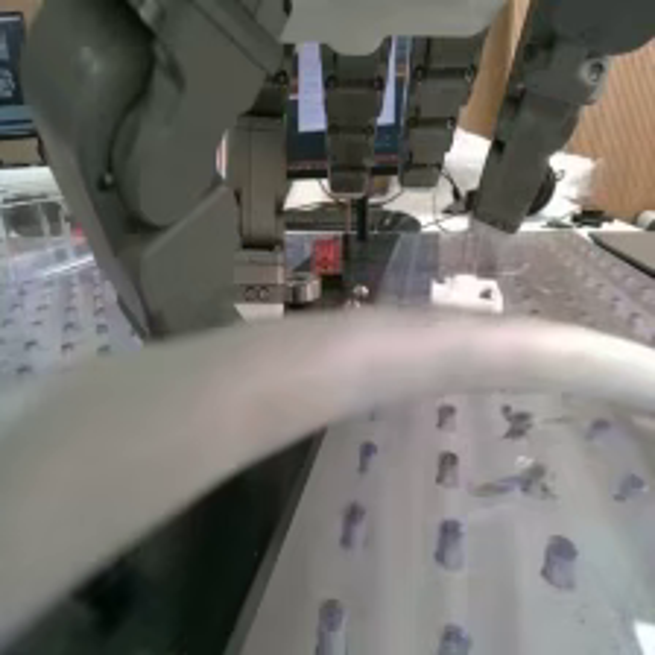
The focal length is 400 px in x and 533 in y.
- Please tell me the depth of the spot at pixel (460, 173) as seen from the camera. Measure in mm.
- ~1059 mm
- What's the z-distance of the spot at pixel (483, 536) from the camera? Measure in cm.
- ~9.7 cm
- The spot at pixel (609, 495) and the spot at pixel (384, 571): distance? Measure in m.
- ~0.065 m
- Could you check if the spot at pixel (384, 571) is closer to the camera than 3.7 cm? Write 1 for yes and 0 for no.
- 0
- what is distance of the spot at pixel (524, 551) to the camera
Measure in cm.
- ~9.4 cm
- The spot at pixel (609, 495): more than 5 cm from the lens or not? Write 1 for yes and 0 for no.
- 1
